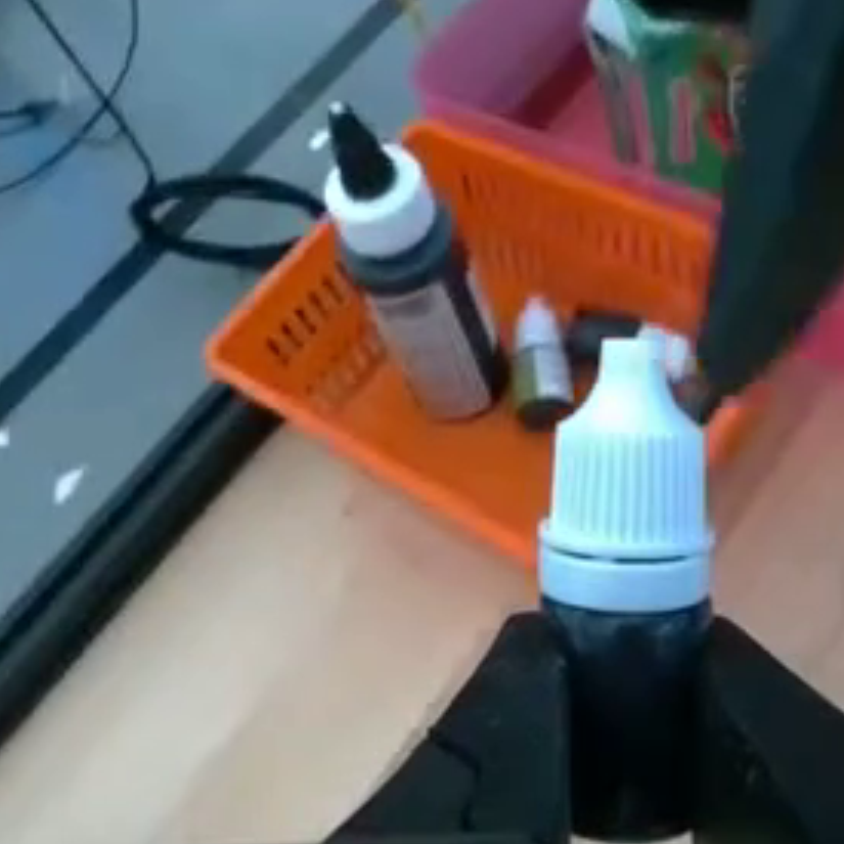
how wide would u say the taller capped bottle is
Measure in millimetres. 31 mm
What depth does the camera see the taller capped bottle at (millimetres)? 274 mm
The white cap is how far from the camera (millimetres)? 92 mm
